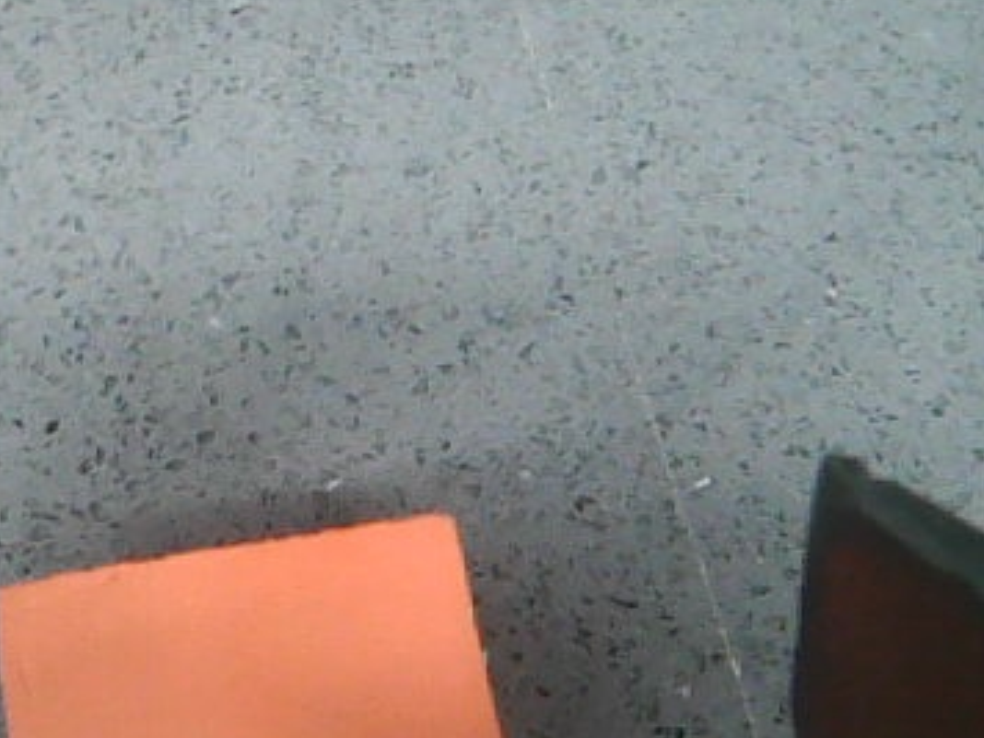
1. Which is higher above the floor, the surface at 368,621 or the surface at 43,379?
The surface at 368,621.
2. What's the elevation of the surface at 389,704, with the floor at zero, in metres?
~0.061m.
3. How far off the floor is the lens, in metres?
~0.230m.
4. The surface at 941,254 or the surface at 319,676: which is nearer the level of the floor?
The surface at 941,254.
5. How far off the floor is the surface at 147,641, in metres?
~0.060m.
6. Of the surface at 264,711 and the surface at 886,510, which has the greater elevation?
The surface at 886,510.
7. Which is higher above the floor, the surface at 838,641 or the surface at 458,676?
The surface at 838,641.
